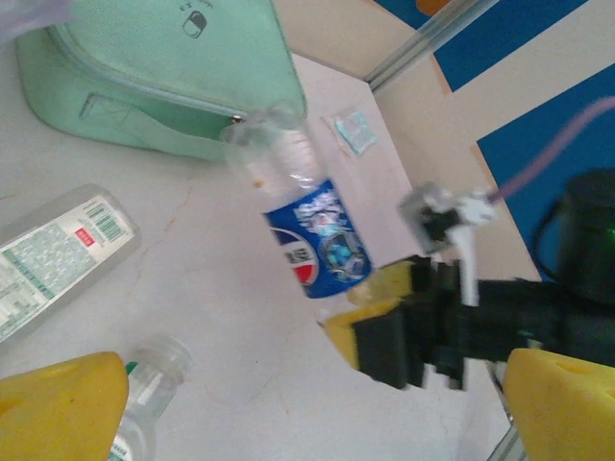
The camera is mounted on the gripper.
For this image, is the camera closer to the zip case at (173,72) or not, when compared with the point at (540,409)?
no
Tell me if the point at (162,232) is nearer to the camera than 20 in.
yes
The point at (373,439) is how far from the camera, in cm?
41.9
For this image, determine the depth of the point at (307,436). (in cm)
36.5
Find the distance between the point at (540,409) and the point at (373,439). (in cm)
39.2
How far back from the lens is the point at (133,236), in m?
0.270
